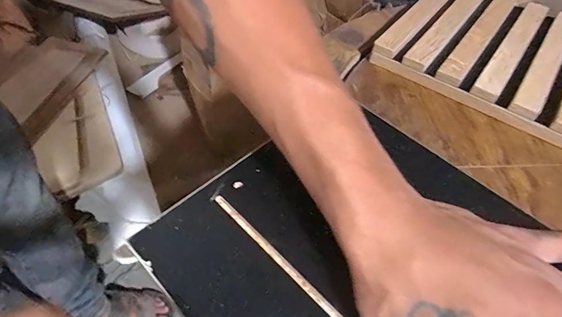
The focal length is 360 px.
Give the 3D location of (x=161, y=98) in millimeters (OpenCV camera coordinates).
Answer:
(-415, -209, 1267)

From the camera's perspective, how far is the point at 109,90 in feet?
3.57

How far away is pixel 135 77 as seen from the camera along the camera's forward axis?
4.437ft

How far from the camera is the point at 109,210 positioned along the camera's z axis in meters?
0.85

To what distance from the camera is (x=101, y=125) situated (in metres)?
0.96

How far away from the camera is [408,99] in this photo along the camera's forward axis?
0.31 m

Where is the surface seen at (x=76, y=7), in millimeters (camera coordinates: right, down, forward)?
(-781, -575, 1391)

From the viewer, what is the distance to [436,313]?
0.477ft

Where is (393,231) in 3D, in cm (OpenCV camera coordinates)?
(5.0, 3.2, 16.1)

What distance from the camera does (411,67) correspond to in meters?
0.32

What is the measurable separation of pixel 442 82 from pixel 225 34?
0.675 ft

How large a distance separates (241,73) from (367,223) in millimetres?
96

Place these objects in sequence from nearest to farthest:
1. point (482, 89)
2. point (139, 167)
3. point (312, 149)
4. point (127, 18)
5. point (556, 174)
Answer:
point (312, 149), point (556, 174), point (482, 89), point (139, 167), point (127, 18)

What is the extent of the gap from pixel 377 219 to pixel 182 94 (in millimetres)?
1192

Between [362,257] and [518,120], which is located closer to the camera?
[362,257]

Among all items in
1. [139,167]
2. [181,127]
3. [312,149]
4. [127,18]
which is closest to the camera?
[312,149]

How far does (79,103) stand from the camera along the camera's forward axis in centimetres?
98.0

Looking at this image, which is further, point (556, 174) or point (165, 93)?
point (165, 93)

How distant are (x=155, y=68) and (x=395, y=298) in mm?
1365

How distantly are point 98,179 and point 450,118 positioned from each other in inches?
32.40

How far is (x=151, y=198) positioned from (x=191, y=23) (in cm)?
80.0

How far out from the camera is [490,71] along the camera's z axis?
0.988 feet
